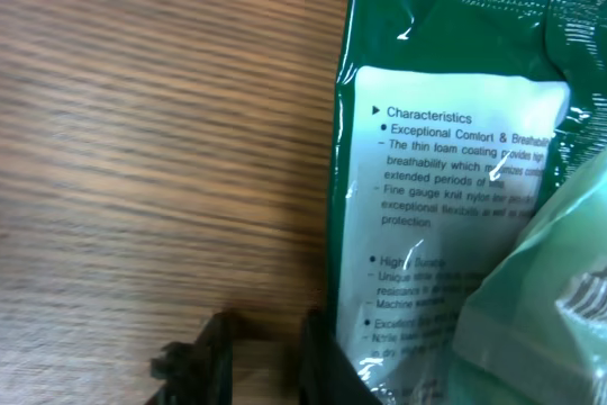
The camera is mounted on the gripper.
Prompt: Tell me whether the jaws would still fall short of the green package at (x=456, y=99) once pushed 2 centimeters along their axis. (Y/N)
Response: Y

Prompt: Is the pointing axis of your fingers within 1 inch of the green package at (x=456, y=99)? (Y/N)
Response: N

